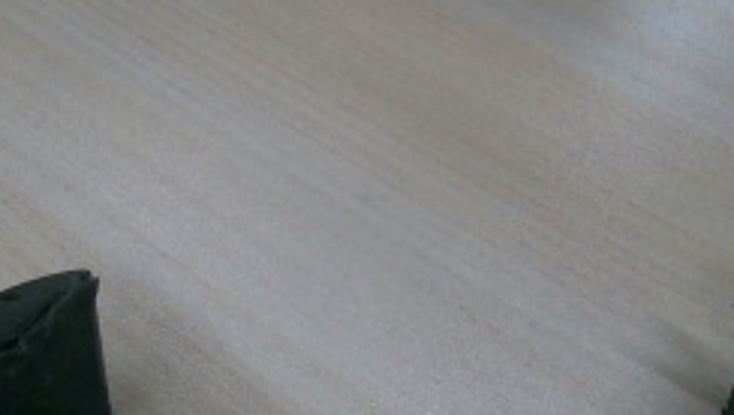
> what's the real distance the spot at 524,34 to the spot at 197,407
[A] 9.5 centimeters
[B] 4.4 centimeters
A
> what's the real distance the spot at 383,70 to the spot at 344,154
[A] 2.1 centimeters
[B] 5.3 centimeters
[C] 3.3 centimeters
A
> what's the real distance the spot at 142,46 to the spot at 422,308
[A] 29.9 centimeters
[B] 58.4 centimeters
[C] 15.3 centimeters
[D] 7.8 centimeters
D
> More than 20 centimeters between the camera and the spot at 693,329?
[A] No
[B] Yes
A
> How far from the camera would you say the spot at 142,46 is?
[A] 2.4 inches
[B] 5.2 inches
B
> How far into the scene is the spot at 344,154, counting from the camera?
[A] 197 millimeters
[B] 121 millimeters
B
